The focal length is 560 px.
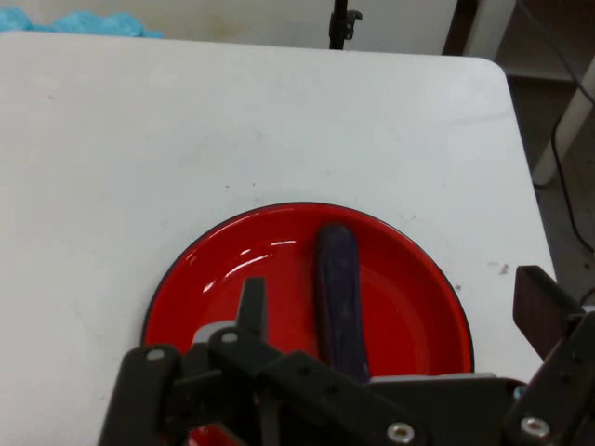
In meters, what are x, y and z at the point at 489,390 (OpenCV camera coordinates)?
(0.038, 0.034, 0.113)

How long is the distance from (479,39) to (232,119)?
0.694 metres

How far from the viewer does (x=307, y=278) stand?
0.474m

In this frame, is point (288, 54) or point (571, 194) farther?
point (571, 194)

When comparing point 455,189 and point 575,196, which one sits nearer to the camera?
point 455,189

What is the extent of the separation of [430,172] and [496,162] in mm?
70

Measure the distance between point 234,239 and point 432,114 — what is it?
27.3 centimetres

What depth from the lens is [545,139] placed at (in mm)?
1439

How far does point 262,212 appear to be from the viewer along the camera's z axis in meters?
0.467

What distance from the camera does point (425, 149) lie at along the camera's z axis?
1.876 feet

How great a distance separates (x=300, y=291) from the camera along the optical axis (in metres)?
0.468

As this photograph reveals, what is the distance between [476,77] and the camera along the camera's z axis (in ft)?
2.110

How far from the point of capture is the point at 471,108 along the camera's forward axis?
612 millimetres

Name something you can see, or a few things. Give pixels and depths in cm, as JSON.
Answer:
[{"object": "red plate", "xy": [419, 306], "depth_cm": 45.1}, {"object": "eggplant", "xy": [340, 293], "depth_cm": 42.8}]

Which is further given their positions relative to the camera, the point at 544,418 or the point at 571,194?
the point at 571,194

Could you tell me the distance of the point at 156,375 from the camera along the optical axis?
11.9 centimetres

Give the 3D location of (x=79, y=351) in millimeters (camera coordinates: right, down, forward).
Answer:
(-168, 100, 436)

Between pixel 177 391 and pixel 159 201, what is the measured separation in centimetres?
41.9
